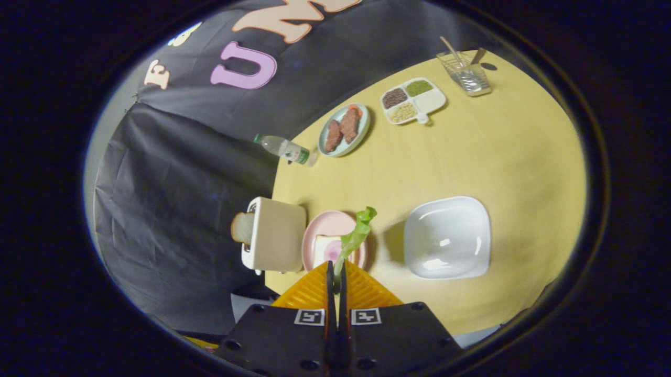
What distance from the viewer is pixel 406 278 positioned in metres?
0.259

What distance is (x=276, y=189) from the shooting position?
2.650 ft

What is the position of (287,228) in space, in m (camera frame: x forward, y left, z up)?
(0.452, 0.146, -0.104)

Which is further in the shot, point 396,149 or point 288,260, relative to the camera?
point 288,260

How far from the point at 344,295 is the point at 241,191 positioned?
3.328 feet

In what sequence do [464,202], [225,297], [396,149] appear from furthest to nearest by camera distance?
1. [225,297]
2. [396,149]
3. [464,202]

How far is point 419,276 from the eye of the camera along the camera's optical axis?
238 mm

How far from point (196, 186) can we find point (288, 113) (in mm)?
694

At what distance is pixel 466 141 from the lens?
0.794 feet

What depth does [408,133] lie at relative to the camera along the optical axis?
348mm

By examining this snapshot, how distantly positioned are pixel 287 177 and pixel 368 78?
2.000 feet

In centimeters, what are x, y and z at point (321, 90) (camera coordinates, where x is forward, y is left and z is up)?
(60.8, 8.1, 51.7)

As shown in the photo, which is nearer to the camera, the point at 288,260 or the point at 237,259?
the point at 288,260

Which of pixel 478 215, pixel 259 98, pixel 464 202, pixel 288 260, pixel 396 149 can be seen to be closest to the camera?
pixel 478 215

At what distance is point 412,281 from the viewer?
0.811 ft

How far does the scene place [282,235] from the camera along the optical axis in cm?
43.4

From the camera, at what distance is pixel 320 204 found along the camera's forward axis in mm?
504

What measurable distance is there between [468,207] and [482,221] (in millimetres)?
37

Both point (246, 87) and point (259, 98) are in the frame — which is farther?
point (259, 98)

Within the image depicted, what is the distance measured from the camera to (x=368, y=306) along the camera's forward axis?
76mm

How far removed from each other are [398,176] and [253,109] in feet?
2.572

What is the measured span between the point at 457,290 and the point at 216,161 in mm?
1184

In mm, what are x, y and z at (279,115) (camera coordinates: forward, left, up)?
(746, 310, 462)
